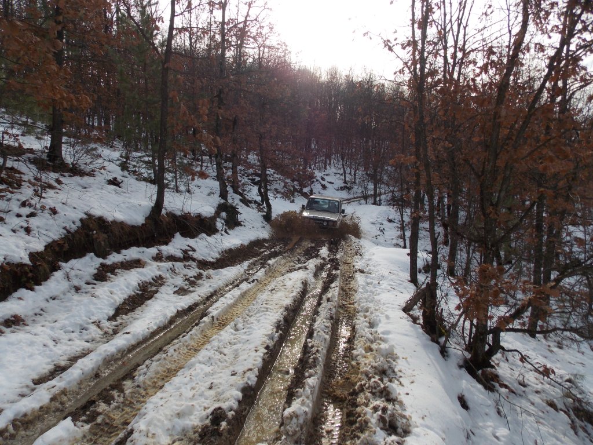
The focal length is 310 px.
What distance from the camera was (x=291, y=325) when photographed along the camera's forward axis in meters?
5.71

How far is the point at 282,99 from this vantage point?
51.7 ft

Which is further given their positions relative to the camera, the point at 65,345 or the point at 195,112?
the point at 195,112

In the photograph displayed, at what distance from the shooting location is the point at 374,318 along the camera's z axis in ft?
20.1

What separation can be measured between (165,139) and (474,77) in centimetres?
756

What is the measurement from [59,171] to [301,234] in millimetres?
9309

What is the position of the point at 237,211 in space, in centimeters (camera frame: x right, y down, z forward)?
(-261, -48, 1377)

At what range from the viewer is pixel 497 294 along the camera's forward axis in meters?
3.78

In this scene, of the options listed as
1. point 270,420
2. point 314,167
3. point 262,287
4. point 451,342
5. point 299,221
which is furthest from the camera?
point 314,167

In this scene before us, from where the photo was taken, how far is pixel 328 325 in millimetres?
5719

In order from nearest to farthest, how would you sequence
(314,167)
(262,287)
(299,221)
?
(262,287)
(299,221)
(314,167)

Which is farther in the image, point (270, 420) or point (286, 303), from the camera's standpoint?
point (286, 303)

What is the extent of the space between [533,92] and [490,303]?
2.94 meters

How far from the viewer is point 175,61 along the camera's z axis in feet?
26.4

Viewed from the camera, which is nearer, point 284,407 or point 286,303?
point 284,407

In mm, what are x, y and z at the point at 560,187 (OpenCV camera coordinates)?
(3710, -493, 4367)

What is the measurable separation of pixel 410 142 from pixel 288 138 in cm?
1573

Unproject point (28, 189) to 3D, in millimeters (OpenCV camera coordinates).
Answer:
(-5792, -720, 6715)

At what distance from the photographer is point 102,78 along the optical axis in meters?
10.9

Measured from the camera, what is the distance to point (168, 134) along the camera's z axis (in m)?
10.7

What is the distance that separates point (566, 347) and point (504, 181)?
7105 millimetres

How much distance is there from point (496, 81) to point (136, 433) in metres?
6.22

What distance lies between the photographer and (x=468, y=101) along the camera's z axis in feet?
14.5
